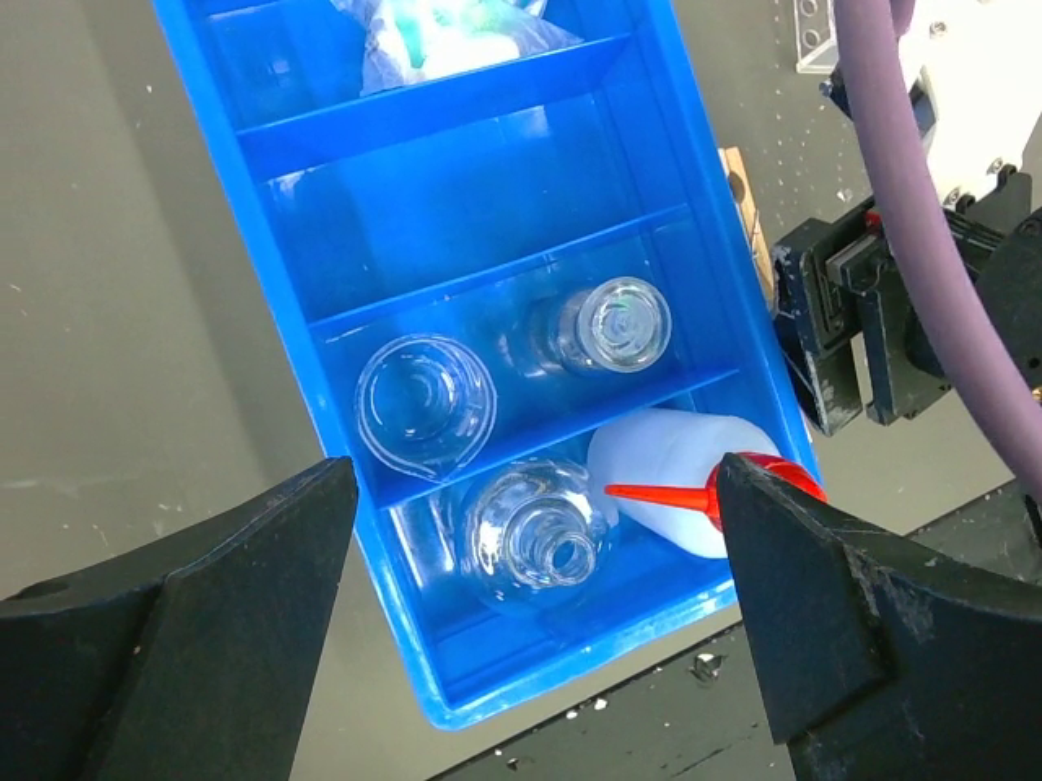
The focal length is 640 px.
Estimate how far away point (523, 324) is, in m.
0.33
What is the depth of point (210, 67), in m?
0.30
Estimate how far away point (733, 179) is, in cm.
36.0
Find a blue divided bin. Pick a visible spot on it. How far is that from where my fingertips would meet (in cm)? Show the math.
Where the fingertips would meet: at (533, 473), depth ≈ 14.9 cm
Blue divided bin: at (446, 204), depth ≈ 33.0 cm
Ahead = object depth - fingertip depth = 33.0 - 14.9 = 18.1 cm
Right of the fingertips ≈ -4.4 cm
Down from the fingertips ≈ -11.6 cm
Distance = sqrt(ahead^2 + right^2 + down^2) = sqrt(18.1^2 + (-4.4)^2 + (-11.6)^2) = 21.9 cm
